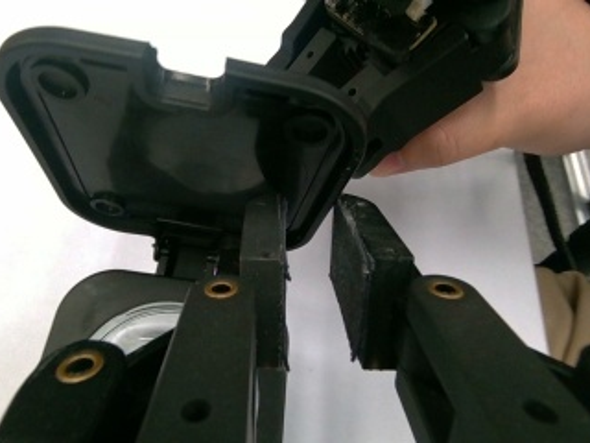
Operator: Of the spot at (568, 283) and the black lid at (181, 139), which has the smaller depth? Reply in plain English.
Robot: Measured from the camera, the closer of the spot at (568, 283) and the black lid at (181, 139) is the black lid at (181, 139).
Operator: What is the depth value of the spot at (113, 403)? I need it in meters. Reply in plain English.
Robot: Measured from the camera, the spot at (113, 403) is 0.053 meters away.
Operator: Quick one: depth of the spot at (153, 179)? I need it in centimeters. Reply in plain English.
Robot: Relative to the camera, the spot at (153, 179) sits at a depth of 8.5 centimeters.
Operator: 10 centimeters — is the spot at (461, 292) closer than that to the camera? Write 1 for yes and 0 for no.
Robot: 1
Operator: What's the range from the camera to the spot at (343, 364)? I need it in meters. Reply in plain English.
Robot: Looking through the camera, the spot at (343, 364) is about 0.212 meters away.
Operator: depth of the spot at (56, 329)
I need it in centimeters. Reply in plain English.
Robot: Seen from the camera, the spot at (56, 329) lies at a depth of 9.8 centimeters.
